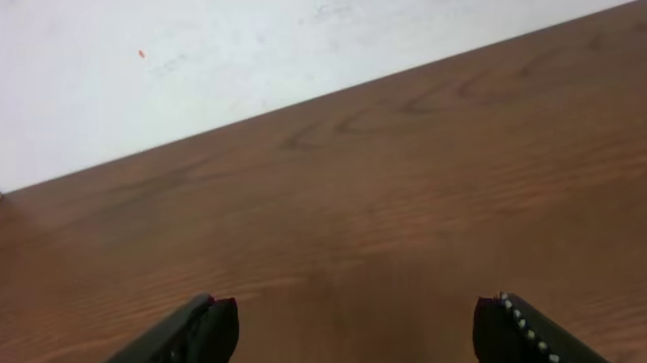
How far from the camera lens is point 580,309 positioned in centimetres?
41.5

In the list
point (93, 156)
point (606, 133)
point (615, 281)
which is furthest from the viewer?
point (93, 156)

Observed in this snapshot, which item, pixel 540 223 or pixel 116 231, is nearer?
pixel 540 223

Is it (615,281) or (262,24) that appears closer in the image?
(615,281)

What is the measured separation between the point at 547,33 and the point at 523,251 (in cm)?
45.8

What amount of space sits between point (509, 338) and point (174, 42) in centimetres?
67.1

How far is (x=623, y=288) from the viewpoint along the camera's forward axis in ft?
1.36

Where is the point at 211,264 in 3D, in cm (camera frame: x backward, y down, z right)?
(-57.2, 10.7, -14.3)

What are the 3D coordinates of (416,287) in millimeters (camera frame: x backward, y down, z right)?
(-478, 118, 105)

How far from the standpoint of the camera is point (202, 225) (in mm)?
624

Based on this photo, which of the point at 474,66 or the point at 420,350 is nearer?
the point at 420,350

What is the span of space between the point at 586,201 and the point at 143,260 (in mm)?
579

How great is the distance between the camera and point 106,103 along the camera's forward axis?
70.6 cm

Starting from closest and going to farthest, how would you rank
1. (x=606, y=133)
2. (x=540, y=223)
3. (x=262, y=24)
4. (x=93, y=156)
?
(x=540, y=223), (x=606, y=133), (x=262, y=24), (x=93, y=156)

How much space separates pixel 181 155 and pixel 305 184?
249 millimetres

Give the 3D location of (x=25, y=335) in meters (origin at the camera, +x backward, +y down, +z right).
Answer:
(-0.575, 0.194, -0.374)

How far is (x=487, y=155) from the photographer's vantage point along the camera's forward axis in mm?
575

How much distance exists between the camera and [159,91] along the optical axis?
70.5cm

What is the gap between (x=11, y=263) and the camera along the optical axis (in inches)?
26.48

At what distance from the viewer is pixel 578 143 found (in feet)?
1.80

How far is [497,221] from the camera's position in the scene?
0.51 metres

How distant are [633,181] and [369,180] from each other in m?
0.33

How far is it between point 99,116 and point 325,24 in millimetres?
396
